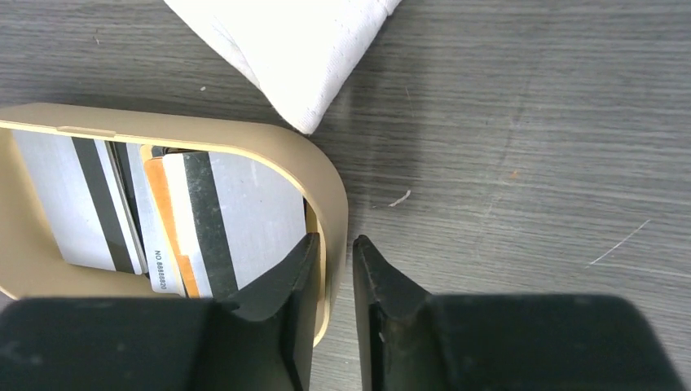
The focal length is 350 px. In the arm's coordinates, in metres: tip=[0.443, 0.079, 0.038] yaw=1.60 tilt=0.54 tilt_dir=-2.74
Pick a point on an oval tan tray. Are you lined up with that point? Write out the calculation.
Oval tan tray: at (37, 274)
Going straight down, the gripper lands at: (334, 242)
Gap right in the image ≈ -0.164 m
Gap up in the image ≈ -0.036 m
Image right, in the arm's axes = (cos(yaw), sin(yaw)) = (cos(1.60), sin(1.60)) = (-0.029, 1.000)
Image up, in the arm's axes = (-sin(yaw), cos(yaw)) = (-1.000, -0.029)
Move = gap right × image right + gap up × image up = -0.164 × (-0.029, 1.000) + (-0.036) × (-1.000, -0.029) = (0.041, -0.163) m
Goal = tip + move = (0.443, 0.079) + (0.041, -0.163) = (0.484, -0.084) m
Distance to move = √(0.041² + (-0.163)²) = 0.168 m
Lined up (within 0.02 m)? 0.168 ≥ 0.02, so no
